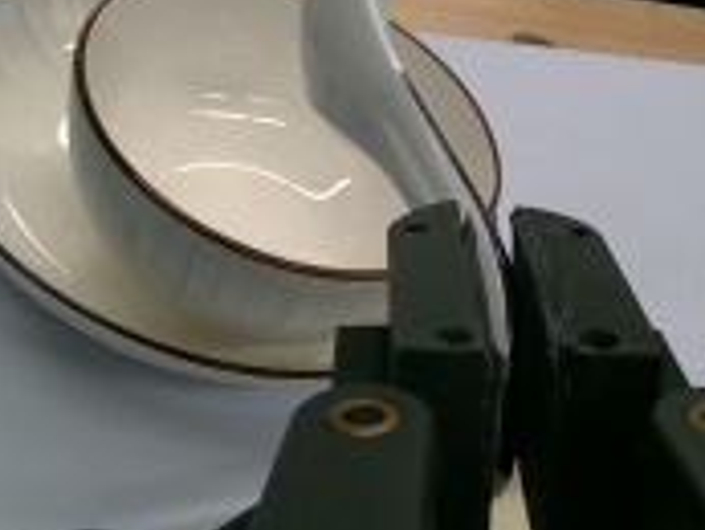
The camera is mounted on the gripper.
the depth at the point at column 169, row 226, in cm? Leave out the unit.

19.4

What depth would a depth sensor at the camera report for the white ceramic spoon located at column 376, row 59, in cm? Leave out the unit.

14.3

Distance of the point at column 209, row 417 relative to the white ceramic spoon located at column 376, row 59, in cm? Leave out the unit.

13.3

Which sits in front relative to the camera, the point at column 641, row 38 or the point at column 209, row 417?

point at column 209, row 417

What's the camera depth reading for the point at column 678, row 63, in cm? Leave out the unit.

52.0

What's the camera depth reading for the point at column 34, row 128, in cm? Leave out the unit.

27.8

